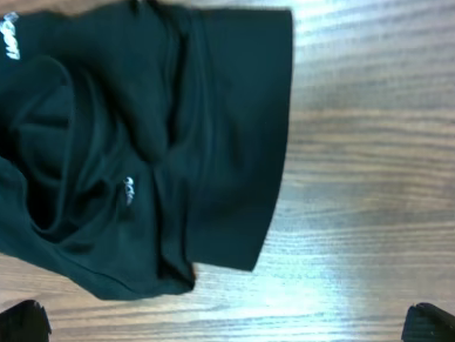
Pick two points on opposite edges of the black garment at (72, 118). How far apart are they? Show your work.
Real span ≈ 20.2 cm
Edges: (72, 17), (72, 279)
Apparent span = 279 - 17 = 262 px
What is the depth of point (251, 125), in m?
0.266
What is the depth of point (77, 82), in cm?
22.8
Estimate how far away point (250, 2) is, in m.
0.249
